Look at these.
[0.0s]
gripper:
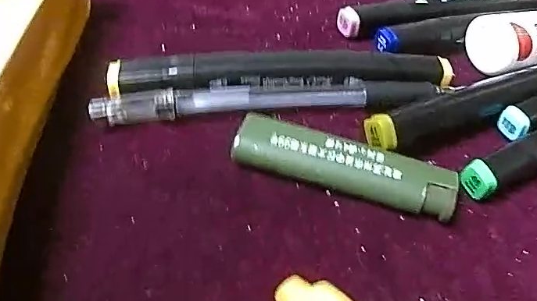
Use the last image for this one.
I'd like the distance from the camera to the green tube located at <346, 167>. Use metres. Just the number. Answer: 0.16
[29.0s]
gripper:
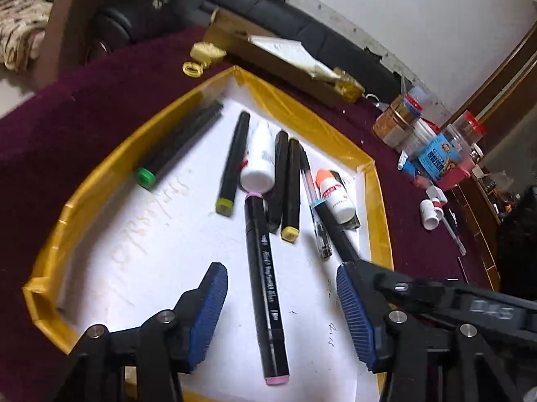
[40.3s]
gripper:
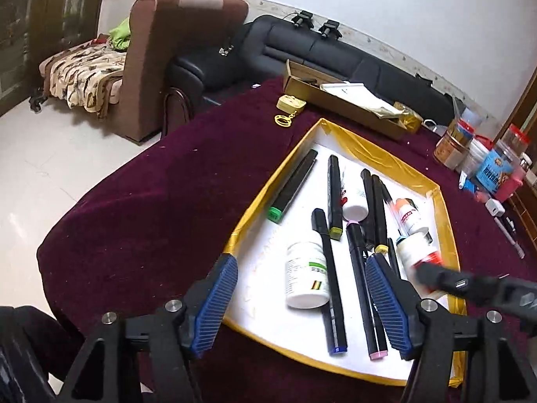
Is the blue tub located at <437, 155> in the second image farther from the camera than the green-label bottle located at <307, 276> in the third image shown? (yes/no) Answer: yes
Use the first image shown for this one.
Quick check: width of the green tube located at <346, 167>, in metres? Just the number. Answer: 0.02
